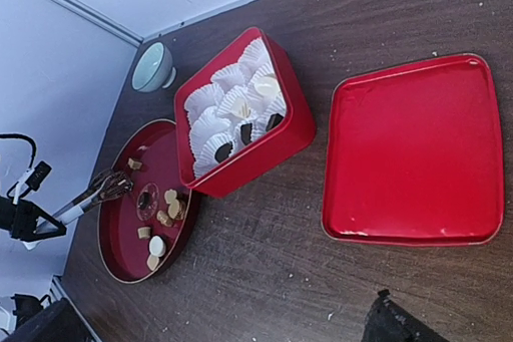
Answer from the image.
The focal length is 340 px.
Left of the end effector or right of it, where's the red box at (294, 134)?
Right.
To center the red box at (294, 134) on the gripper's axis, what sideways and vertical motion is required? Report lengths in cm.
8.6 centimetres to the right, 5.7 centimetres down.
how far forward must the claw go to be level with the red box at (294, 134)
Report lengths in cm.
~28.6 centimetres.
